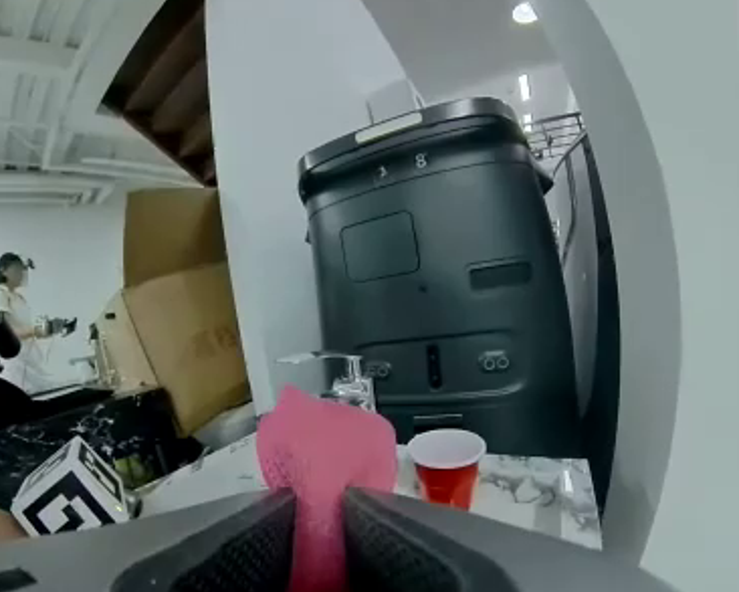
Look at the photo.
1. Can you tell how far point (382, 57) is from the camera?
I'd estimate 226.3 centimeters.
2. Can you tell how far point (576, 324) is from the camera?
I'd estimate 81.5 centimeters.
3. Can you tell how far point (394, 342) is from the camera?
I'd estimate 61.3 centimeters.
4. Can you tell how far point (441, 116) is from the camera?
I'd estimate 52.5 centimeters.
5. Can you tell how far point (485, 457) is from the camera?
I'd estimate 29.8 centimeters.
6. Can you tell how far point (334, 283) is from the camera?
I'd estimate 67.5 centimeters.
